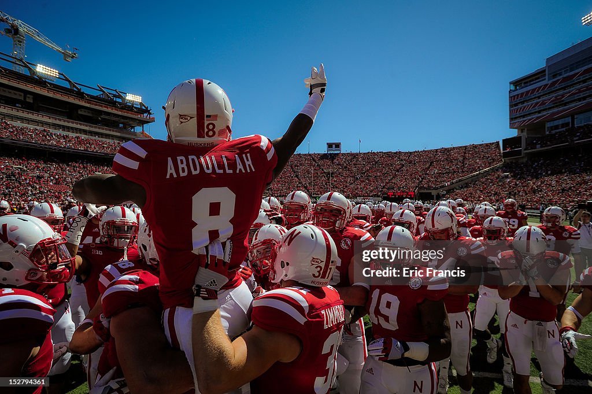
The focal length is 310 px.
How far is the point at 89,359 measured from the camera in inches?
118

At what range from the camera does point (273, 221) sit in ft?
29.2

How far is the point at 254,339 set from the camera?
1.81m

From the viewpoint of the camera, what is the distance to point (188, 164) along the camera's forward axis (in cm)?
181

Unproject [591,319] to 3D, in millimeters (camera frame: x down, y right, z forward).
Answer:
(2622, 6356, 6758)

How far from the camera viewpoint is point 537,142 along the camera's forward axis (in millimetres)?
42781

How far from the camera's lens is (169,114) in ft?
6.81

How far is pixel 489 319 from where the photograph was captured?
19.8ft

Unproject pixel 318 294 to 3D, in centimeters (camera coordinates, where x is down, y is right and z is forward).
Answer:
(70, 16, 227)

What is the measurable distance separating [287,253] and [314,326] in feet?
2.04

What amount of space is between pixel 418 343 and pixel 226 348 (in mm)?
2081

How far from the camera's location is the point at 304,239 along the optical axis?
8.16 feet

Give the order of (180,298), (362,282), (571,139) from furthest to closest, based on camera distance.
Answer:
(571,139) > (362,282) > (180,298)

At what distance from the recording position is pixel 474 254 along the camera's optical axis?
5.37m

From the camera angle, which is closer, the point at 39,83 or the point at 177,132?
the point at 177,132

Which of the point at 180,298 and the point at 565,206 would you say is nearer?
the point at 180,298

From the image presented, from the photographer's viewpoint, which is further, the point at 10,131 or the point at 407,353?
the point at 10,131

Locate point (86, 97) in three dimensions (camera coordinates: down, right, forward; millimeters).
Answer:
(-15902, -33514, 50281)

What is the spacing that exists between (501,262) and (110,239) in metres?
5.99

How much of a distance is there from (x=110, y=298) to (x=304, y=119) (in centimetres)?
180

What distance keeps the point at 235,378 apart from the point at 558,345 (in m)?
4.83

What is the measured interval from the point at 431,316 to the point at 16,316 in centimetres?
324

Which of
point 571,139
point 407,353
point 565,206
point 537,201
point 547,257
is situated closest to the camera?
point 407,353
